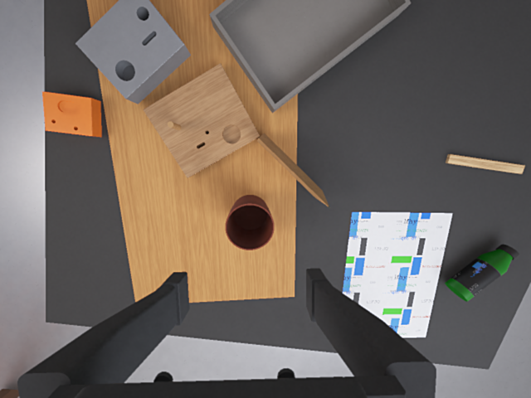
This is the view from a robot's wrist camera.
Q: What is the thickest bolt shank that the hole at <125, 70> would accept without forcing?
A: 0.028 m
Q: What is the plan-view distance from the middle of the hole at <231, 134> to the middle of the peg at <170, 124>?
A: 0.087 m
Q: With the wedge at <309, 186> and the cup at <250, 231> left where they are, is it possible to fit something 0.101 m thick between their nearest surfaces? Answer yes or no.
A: No
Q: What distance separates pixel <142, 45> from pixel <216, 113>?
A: 0.133 m
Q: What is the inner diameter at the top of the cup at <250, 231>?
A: 0.070 m
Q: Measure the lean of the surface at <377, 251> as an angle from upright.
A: 90°
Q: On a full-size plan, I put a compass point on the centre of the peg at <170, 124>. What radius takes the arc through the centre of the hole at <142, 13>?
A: 0.152 m
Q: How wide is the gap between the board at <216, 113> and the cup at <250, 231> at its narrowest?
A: 0.076 m
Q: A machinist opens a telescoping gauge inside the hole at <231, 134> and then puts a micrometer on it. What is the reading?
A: 0.031 m
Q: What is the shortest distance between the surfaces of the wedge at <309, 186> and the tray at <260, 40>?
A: 0.035 m
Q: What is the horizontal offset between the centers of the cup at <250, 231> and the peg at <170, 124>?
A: 0.190 m
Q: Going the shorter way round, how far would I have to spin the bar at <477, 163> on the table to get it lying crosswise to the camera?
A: 8°
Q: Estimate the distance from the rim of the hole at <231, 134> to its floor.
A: 0.008 m
